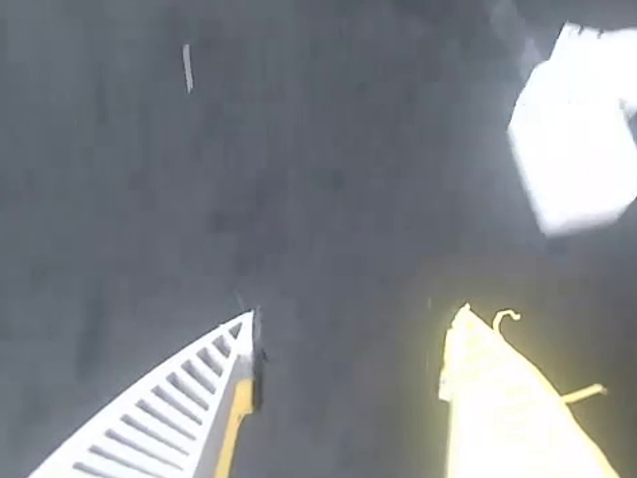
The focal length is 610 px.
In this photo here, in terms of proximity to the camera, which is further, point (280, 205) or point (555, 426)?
point (280, 205)

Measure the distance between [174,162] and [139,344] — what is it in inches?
2.73

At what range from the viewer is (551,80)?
0.242m

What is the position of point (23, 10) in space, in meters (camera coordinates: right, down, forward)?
(-0.127, -0.098, 0.265)

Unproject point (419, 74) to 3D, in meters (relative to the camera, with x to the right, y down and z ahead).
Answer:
(0.041, -0.066, 0.249)

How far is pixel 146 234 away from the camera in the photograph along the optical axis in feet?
0.730

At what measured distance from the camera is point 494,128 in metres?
0.240

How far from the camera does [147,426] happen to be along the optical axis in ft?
0.301

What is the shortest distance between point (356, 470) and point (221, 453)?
0.363ft

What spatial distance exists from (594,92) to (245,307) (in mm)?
157

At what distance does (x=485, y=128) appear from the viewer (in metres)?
0.240

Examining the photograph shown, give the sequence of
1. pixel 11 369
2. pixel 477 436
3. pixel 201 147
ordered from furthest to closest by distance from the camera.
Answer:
pixel 201 147, pixel 11 369, pixel 477 436

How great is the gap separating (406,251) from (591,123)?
0.080 metres

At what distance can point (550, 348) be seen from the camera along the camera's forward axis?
0.212 meters

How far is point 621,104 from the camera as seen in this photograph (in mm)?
243

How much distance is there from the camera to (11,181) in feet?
0.761

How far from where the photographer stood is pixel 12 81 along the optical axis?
0.819ft

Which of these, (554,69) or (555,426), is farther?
(554,69)

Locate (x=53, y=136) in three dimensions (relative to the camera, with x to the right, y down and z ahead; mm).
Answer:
(-103, -40, 238)

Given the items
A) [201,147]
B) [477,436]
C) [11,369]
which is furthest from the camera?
[201,147]

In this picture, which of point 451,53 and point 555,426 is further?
point 451,53

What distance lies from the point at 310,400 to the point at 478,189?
100 millimetres

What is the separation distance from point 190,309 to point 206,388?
11.2cm
